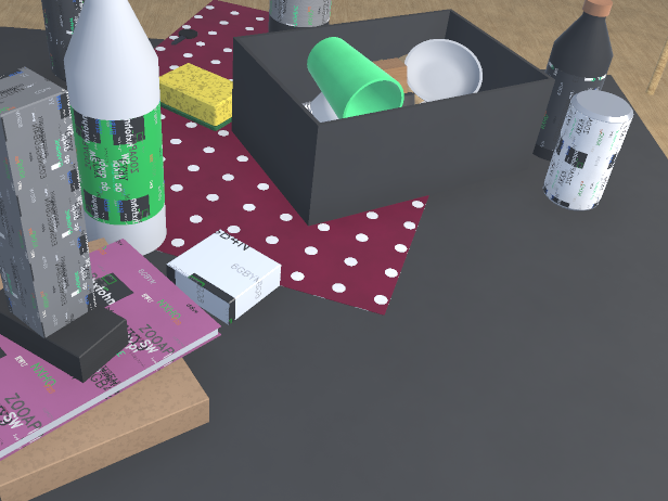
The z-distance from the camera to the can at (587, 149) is 32.3 inches.
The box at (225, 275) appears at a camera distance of 27.2 inches.
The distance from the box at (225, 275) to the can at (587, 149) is 16.2 inches.
